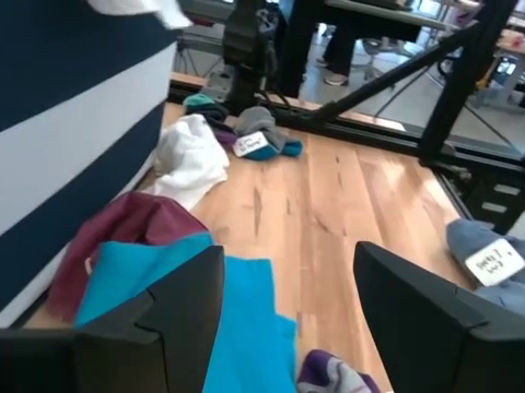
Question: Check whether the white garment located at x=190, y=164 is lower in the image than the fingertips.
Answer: No.

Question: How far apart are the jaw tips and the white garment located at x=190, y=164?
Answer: 12.6 inches, roughly.

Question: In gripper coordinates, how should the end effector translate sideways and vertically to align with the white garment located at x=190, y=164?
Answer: You'd move 3.6 inches left and 1.8 inches down.

